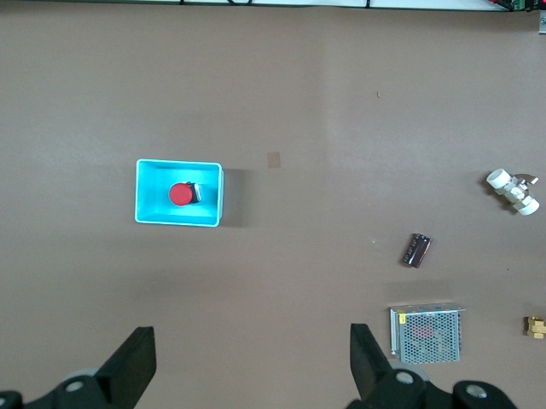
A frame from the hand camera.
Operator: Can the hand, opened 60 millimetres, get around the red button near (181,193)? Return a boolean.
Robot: true
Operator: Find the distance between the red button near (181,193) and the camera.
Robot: The depth is 21.6 inches.
